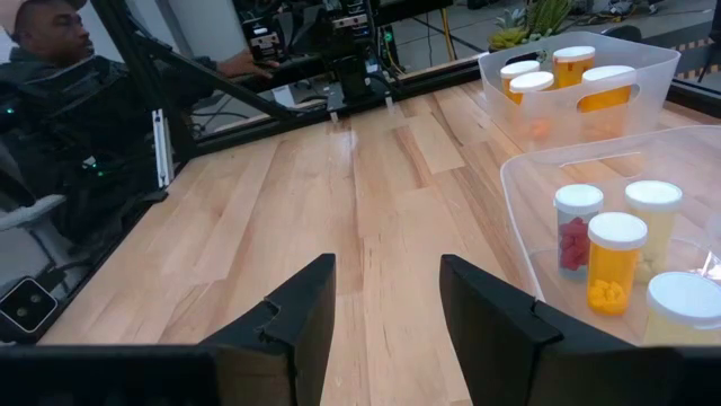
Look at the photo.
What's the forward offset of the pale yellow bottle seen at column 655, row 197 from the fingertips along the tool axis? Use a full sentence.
The approach depth from the fingertips to the pale yellow bottle seen at column 655, row 197 is about 4.1 in.
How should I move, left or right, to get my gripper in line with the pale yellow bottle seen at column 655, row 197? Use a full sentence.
To grasp the pale yellow bottle seen at column 655, row 197, the jaws have to slide right.
